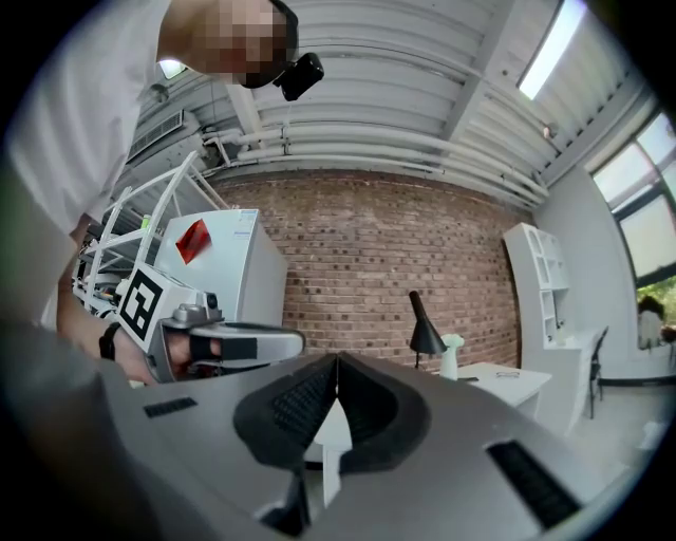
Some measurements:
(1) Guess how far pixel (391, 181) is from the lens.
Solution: 143.6 centimetres
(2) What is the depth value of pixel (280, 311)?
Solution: 92.4 centimetres
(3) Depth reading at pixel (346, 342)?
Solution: 98.9 centimetres
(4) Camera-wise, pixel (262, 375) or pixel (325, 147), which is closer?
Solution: pixel (262, 375)
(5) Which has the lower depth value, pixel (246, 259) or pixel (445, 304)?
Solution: pixel (246, 259)
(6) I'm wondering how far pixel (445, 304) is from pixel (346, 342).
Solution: 78.9 centimetres
